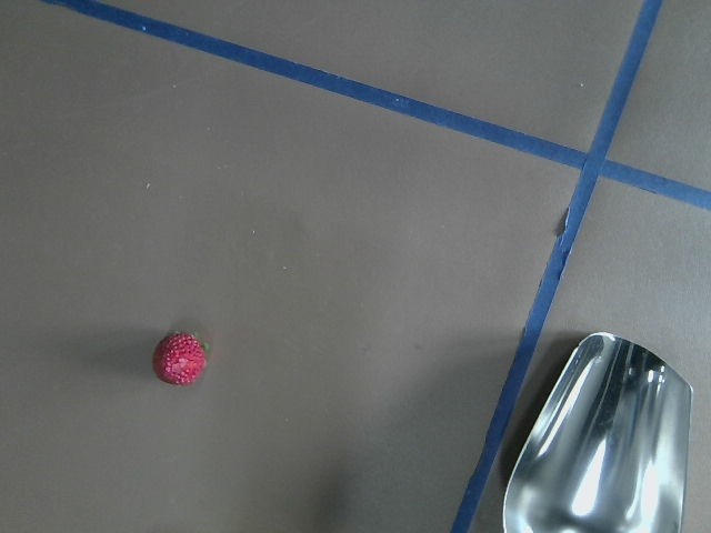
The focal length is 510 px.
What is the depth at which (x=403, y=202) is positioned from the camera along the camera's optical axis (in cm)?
31.3

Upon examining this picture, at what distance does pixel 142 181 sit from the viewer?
12.80 inches

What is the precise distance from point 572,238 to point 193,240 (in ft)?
0.763

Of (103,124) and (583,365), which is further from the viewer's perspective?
(103,124)

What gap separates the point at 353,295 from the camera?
319 millimetres

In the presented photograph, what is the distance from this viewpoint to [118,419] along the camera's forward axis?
1.106 ft

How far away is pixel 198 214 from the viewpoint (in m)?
0.324

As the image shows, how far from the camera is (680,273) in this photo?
30.3 cm

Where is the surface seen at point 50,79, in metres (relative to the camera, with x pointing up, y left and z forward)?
(0.118, 0.195, 0.326)

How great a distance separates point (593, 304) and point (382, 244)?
132 millimetres

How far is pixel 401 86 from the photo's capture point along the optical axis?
0.308m

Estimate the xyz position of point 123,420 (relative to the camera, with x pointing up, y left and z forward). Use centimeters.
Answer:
(-10.2, 15.3, 33.7)

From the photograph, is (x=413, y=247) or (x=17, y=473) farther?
(x=17, y=473)

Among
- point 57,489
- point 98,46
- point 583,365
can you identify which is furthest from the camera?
point 57,489

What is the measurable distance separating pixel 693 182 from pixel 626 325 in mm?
92

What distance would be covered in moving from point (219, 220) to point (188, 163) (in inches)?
1.59

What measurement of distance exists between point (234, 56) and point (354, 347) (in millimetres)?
194

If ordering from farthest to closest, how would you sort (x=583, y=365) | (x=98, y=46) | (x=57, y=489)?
(x=57, y=489)
(x=98, y=46)
(x=583, y=365)

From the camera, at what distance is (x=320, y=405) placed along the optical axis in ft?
1.069

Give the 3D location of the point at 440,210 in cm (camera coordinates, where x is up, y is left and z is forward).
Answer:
(3.3, -5.1, 31.1)

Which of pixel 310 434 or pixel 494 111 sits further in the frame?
pixel 310 434

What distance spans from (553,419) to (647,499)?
6.6cm

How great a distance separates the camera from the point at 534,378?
1.029 ft
